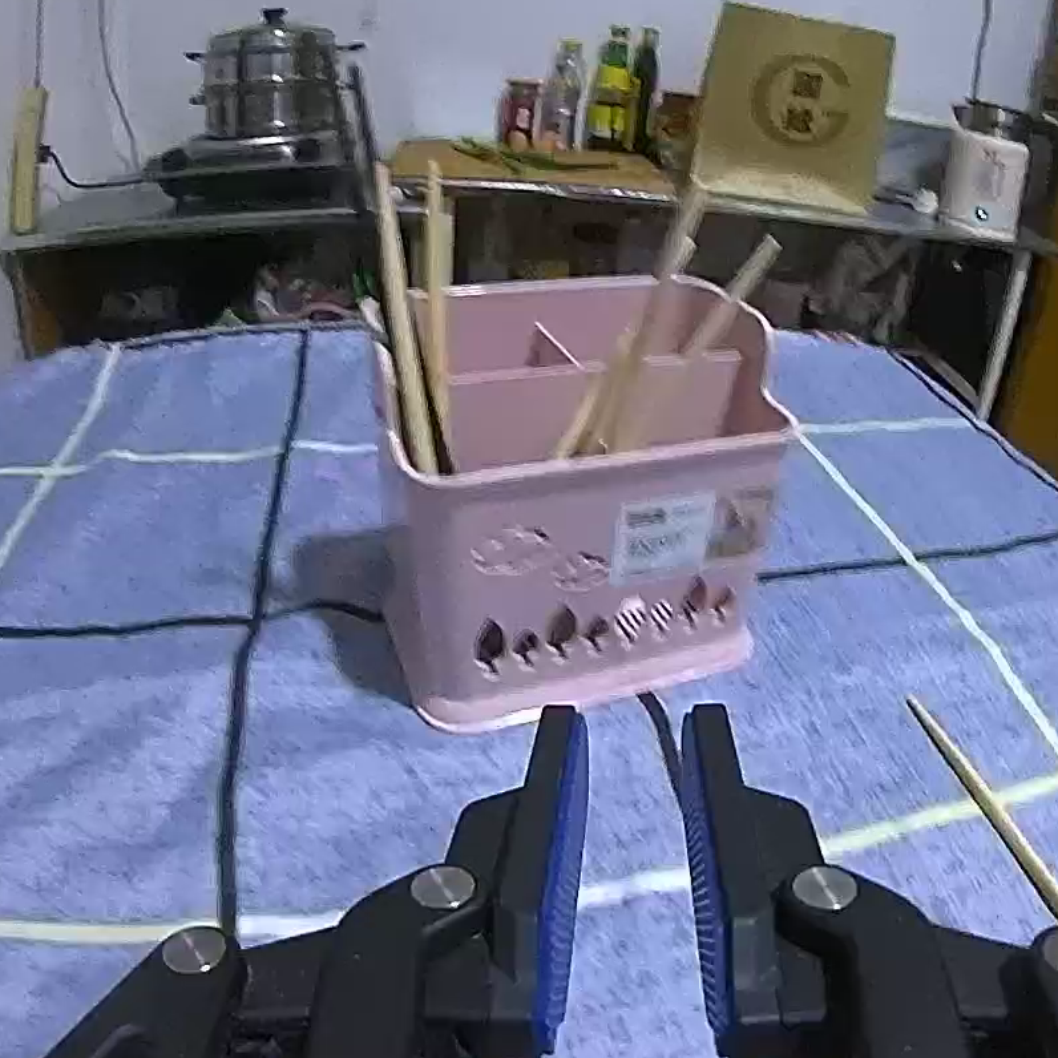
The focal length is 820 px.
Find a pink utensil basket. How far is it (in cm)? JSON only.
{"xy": [544, 581], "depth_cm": 28.2}
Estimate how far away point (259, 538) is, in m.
0.38
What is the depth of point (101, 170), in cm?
122.7
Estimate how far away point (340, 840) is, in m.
0.25
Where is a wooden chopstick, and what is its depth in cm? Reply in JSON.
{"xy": [1053, 892], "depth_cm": 25.1}
